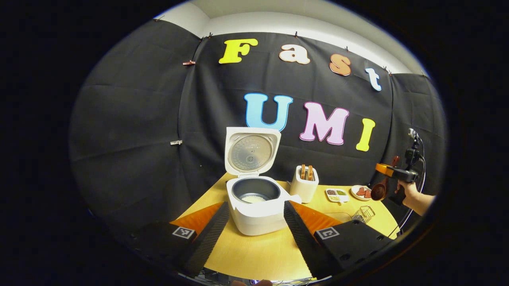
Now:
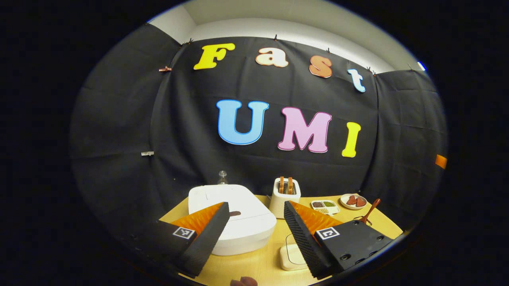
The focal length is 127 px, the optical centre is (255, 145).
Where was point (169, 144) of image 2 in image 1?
[198, 133]
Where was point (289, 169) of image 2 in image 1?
[309, 158]
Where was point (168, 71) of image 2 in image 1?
[192, 64]
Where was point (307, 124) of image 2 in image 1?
[327, 119]
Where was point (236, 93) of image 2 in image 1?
[262, 87]
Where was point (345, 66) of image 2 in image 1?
[363, 65]
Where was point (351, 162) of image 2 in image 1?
[364, 155]
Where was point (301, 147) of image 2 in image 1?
[320, 139]
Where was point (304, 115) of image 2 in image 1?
[324, 110]
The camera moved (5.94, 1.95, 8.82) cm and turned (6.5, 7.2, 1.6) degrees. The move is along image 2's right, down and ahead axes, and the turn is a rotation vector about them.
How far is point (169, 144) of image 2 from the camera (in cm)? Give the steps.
Match in image 1: (198, 133)
Lens distortion: too large to triangulate
Estimated depth ~ 77.1 cm
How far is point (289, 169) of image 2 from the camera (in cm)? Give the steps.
Match in image 1: (309, 158)
Lens distortion: small
Corrected for the turn = (309, 158) rotated by (-6.5, -7.2, -1.6) degrees = (292, 171)
Parallax in x = 292 - 289 = 3 px, too small to triangulate
Estimated depth ~ 79.0 cm
